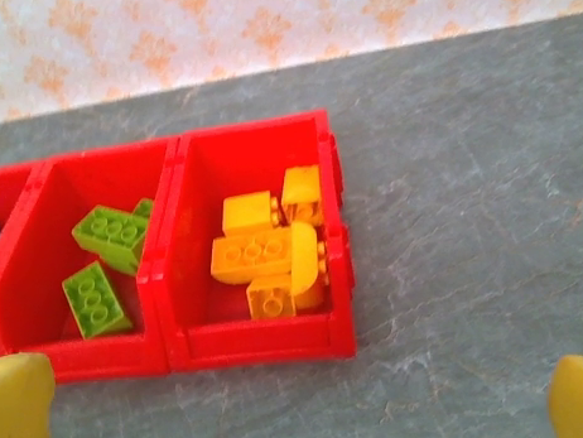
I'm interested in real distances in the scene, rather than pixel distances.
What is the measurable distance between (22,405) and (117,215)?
1.105 ft

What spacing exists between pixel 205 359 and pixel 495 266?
212 millimetres

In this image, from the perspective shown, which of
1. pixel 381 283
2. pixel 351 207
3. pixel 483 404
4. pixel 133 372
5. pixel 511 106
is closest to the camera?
pixel 483 404

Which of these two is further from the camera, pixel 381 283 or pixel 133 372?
pixel 381 283

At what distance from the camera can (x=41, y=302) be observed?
0.38 meters

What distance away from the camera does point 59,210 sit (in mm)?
413

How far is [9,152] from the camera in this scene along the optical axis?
585 millimetres

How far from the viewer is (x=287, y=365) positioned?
13.44 inches

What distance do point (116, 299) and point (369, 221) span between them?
205 mm

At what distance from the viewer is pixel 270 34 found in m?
0.57

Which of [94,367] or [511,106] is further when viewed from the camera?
[511,106]

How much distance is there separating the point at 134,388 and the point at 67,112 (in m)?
0.40

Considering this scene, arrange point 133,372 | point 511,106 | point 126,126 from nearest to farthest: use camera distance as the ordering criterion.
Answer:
point 133,372, point 511,106, point 126,126

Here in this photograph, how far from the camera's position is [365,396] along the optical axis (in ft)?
1.04

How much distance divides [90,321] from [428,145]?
12.53 inches

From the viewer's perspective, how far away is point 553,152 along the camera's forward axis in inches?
16.04

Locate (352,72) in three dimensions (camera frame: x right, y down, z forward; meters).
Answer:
(0.068, -0.163, 0.540)

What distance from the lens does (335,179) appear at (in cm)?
37.0

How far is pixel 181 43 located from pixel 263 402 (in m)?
0.43

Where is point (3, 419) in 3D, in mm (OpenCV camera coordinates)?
(-46, 32, 81)

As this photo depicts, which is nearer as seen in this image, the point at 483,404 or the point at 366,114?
the point at 483,404

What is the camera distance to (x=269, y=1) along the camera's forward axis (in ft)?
1.79

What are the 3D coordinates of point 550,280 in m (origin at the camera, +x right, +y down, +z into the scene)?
(0.179, 0.043, 0.337)
